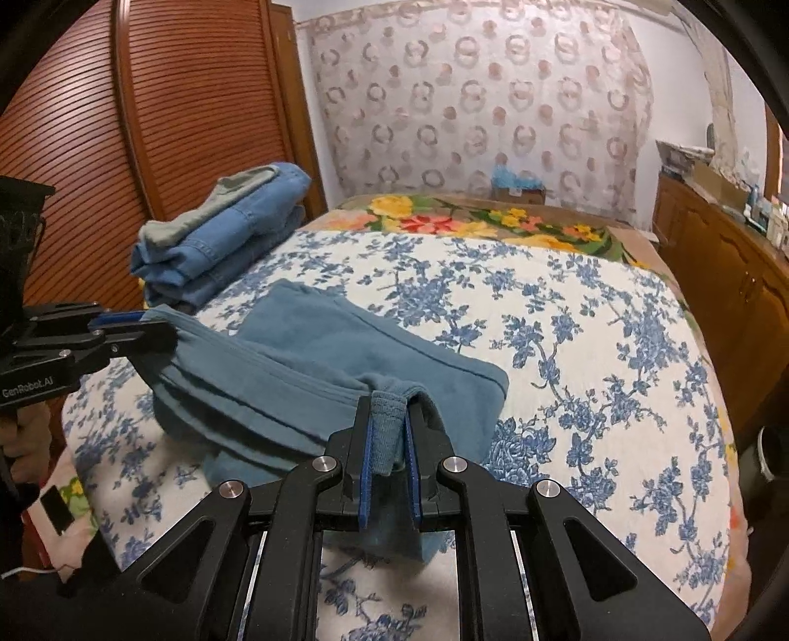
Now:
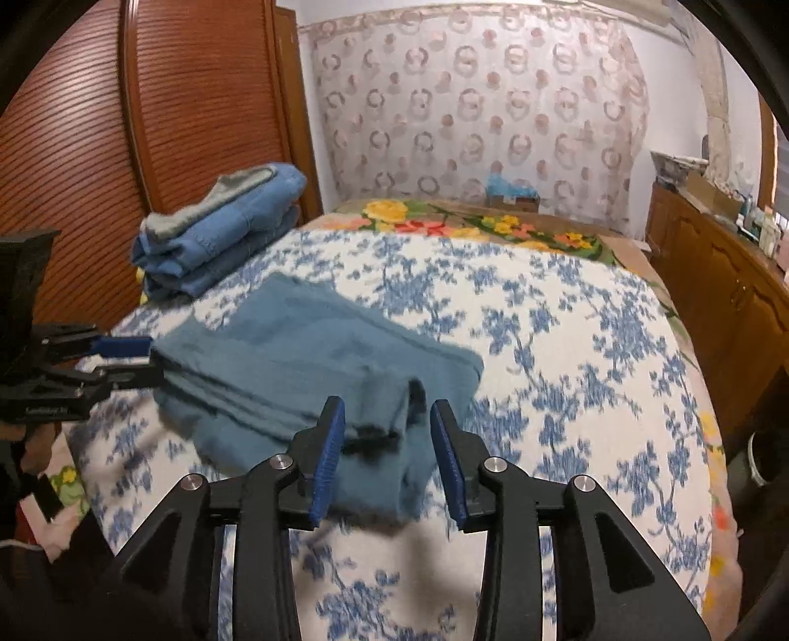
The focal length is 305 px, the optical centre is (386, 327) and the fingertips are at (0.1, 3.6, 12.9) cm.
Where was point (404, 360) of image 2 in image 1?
[425, 377]
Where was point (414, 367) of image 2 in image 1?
[436, 384]
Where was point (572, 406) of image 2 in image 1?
[599, 422]
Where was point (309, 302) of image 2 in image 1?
[319, 311]
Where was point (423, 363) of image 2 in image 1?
[445, 379]
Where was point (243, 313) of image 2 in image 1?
[249, 324]
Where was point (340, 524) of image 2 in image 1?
[364, 558]
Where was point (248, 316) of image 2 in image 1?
[254, 328]
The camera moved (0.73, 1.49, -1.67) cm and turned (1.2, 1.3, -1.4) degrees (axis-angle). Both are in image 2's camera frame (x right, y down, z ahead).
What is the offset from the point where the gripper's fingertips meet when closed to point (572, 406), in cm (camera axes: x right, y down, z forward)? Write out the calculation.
Same point in image 1: (599, 422)
Lens distortion: too large to triangulate
Estimated depth ~ 17.5 cm
Right of the camera ~ 12.7 cm
Down from the camera ~ 5.4 cm
Offset = (right, down, depth) - fingertips = (12.7, 5.4, 17.5) - (0.1, 3.6, 12.9) = (12.6, 1.8, 4.6) cm
Is that point where the fingertips would close? no
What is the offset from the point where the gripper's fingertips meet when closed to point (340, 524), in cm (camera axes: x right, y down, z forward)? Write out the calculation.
Same point in image 1: (364, 558)
Lens distortion: too large to triangulate
Estimated depth ~ 13.6 cm
Right of the camera ~ -2.4 cm
Down from the camera ~ 10.5 cm
Offset = (right, down, depth) - fingertips = (-2.4, 10.5, 13.6) - (0.1, 3.6, 12.9) = (-2.5, 6.9, 0.7) cm
Is that point where the fingertips would close? no
